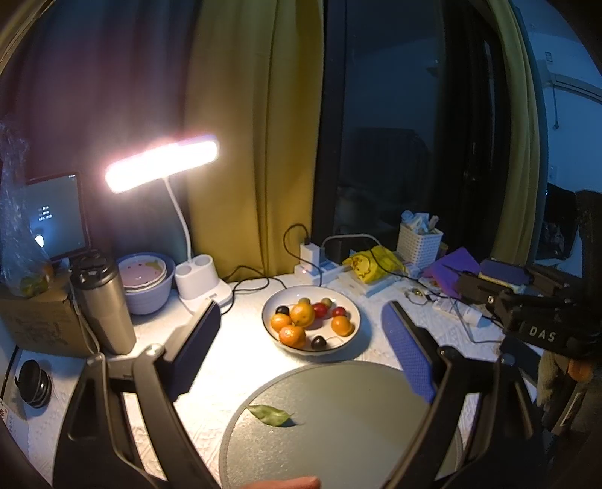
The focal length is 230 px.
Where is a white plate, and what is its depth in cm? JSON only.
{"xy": [289, 296], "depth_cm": 45.9}
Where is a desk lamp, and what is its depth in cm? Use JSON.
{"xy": [197, 279], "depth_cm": 42.8}
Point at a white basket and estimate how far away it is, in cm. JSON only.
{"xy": [417, 248], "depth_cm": 54.7}
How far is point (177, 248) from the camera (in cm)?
41.6
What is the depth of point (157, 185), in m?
0.371
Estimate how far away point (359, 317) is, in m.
0.394
